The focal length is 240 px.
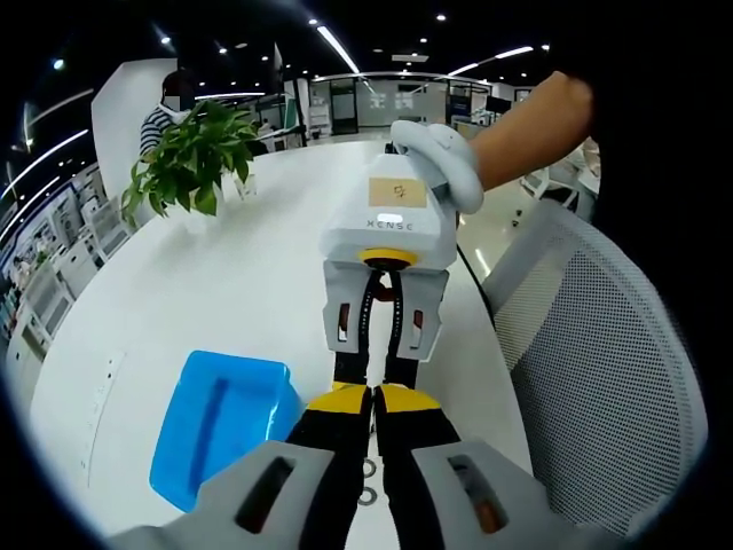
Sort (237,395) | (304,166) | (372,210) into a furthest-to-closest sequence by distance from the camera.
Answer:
(304,166), (237,395), (372,210)

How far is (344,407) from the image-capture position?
8.6cm

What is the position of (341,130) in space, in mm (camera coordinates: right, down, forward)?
(-738, -3657, 5249)

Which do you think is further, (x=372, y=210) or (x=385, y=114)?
(x=385, y=114)

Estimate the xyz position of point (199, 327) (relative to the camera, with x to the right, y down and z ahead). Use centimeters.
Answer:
(-25.6, 7.6, 28.9)

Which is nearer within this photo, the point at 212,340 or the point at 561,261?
the point at 561,261

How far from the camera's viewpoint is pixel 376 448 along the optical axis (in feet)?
0.579

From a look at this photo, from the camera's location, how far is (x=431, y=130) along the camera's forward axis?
9.9 cm

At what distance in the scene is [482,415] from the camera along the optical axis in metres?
0.190

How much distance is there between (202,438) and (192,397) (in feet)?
0.155

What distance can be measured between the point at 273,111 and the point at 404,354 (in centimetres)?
612.7

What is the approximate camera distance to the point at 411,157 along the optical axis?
10.6 cm

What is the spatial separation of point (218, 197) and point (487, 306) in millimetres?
617

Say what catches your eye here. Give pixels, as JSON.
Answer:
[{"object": "mesh office chair", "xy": [596, 367]}]

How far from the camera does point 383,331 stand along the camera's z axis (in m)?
0.282

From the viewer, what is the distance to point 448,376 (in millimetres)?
230

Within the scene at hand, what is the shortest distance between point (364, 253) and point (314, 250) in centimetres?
33.4

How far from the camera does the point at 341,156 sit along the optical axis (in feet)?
3.536
